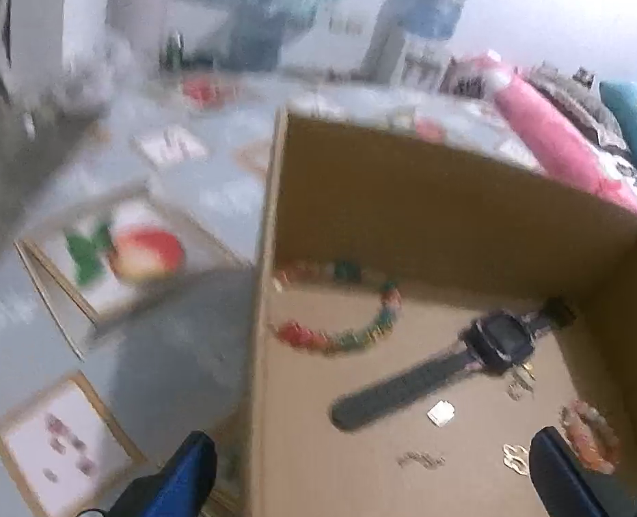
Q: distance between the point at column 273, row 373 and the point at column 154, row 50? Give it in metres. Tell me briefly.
Straight line: 2.0 m.
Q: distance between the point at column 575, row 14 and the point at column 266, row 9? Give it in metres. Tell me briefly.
Straight line: 1.7 m.
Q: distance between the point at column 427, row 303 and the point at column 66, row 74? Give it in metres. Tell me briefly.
Straight line: 1.7 m.
